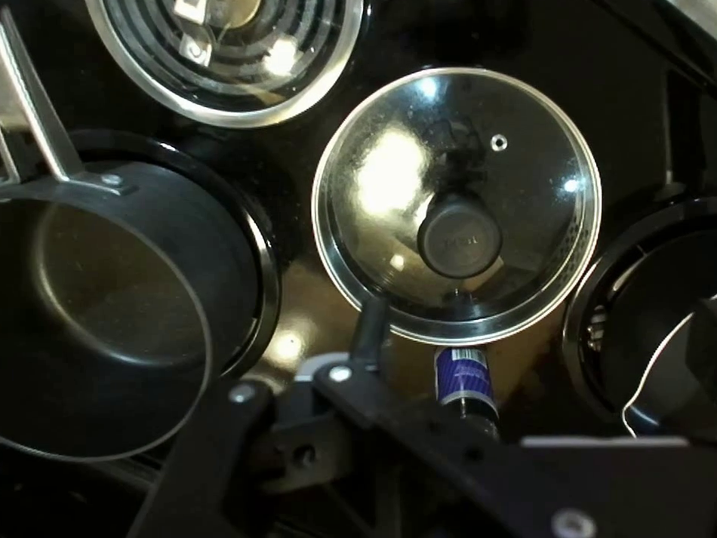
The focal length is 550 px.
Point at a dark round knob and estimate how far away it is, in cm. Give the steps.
Location: (457, 238)
Edges: (441, 275), (479, 201)
Size in pixels = sqrt((479 - 441)^2 + (275 - 201)^2) = 83 px
True size ≈ 5.2 cm
Depth = focal length * true size / size in pixels = 550 * 5.2 / 83 = 34.5 cm
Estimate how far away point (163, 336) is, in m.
0.444
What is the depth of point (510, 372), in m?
0.477
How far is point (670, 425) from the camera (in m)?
0.484
